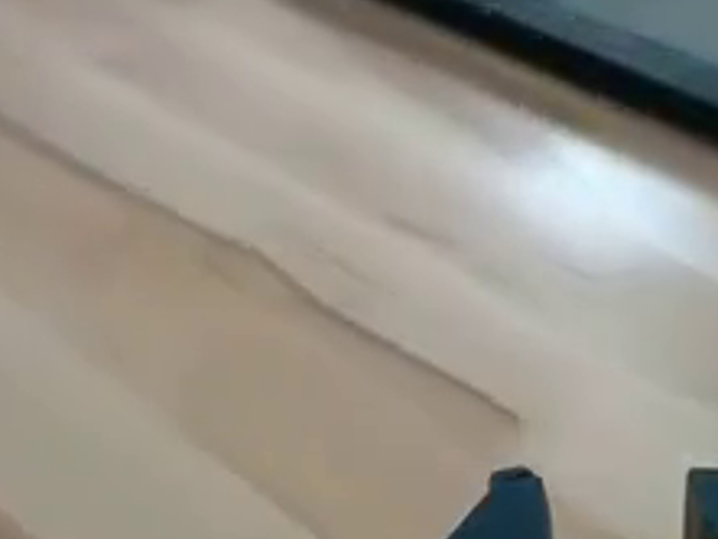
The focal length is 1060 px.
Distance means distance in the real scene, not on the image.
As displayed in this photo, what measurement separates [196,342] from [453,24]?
0.17 metres

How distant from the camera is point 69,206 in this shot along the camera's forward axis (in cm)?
34.4

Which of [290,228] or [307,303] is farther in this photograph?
[290,228]

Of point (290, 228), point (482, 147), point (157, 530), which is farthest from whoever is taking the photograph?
point (482, 147)

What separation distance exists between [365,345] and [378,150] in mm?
89

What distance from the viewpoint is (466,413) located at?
26.3cm

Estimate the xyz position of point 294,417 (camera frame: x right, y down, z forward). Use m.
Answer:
(-0.015, 0.037, 0.269)

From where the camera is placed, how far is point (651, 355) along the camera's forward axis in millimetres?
271

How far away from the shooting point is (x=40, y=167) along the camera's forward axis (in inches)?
14.25

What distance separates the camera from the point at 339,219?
12.88 inches

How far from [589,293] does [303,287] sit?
80 mm

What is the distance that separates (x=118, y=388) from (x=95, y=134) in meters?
0.12

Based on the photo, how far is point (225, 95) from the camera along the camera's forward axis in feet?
1.26

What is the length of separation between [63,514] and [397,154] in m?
0.15

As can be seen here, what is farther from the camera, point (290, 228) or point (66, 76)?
point (66, 76)

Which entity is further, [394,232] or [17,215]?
[17,215]

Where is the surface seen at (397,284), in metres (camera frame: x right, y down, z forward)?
(0.012, 0.004, 0.303)

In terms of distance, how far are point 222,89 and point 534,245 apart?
0.445 feet

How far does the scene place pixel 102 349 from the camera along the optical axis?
29.5cm

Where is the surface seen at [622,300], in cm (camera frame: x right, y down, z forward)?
(7.3, 0.8, 28.7)

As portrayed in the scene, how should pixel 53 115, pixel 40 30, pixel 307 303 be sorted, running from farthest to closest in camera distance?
pixel 40 30
pixel 53 115
pixel 307 303

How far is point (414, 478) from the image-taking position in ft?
0.82

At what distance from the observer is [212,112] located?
14.82 inches
